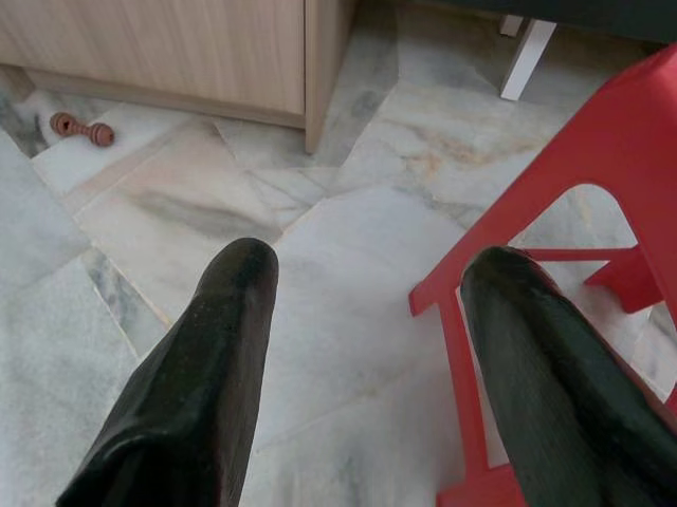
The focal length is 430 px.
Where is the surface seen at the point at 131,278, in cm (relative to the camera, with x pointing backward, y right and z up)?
(-65.2, -32.0, -3.7)

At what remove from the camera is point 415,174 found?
79.6 cm

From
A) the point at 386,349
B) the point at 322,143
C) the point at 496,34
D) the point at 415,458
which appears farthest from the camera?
the point at 496,34

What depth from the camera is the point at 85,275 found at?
650 mm

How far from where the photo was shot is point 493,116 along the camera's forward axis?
893 millimetres

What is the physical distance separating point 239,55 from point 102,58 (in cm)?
24.4

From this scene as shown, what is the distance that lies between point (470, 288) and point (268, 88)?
666 mm

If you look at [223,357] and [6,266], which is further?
[6,266]

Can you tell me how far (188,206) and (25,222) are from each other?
0.839ft

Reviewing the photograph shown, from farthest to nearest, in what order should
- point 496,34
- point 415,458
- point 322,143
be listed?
1. point 496,34
2. point 322,143
3. point 415,458

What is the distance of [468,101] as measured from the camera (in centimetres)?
90.9

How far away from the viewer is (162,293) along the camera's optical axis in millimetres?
643

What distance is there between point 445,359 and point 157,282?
445 millimetres

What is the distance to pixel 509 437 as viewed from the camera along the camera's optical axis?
0.261 feet

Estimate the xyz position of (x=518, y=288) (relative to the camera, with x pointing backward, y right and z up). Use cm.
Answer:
(-8.0, 3.3, -0.7)

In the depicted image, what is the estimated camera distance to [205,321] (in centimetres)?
6.7

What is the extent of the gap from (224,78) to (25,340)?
484 mm

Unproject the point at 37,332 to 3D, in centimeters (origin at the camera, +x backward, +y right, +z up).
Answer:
(-60.4, -43.0, -11.1)

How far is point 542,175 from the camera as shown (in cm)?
35.6

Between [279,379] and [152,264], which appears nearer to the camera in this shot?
[279,379]

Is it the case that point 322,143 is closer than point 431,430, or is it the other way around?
point 431,430

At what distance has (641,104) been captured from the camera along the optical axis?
0.263 m

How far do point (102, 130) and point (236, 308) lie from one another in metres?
0.829
